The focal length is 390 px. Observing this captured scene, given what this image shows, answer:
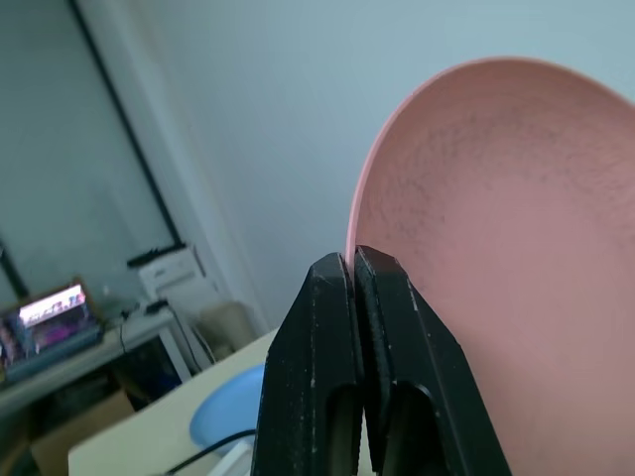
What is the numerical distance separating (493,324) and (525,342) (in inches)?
0.50

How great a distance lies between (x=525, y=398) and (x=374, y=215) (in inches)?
2.84

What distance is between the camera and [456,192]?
13.6 centimetres

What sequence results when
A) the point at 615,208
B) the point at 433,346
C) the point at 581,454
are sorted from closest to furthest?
the point at 433,346, the point at 581,454, the point at 615,208

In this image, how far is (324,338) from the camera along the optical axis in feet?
0.211

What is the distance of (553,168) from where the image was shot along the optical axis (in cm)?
15.4

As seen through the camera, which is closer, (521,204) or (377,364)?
(377,364)

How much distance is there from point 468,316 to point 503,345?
14 mm

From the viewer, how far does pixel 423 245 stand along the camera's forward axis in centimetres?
12.5

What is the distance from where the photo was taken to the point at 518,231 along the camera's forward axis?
0.142 m

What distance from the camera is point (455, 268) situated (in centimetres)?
12.9

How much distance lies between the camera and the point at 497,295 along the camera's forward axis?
0.131m

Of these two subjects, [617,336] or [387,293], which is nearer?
[387,293]

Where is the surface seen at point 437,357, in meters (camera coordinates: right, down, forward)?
(0.020, 0.019, 0.062)

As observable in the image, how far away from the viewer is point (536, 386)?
121 mm

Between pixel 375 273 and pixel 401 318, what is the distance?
0.012 m

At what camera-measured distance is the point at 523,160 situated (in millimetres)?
151

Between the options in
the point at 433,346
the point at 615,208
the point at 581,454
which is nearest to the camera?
the point at 433,346

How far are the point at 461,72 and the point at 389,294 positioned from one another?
0.303ft

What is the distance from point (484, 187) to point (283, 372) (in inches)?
4.40

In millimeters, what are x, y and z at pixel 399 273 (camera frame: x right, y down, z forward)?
(17, 7, 77)

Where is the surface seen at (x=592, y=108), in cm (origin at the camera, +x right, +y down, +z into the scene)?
(11.0, -5.1, 15.3)

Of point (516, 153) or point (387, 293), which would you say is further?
point (516, 153)
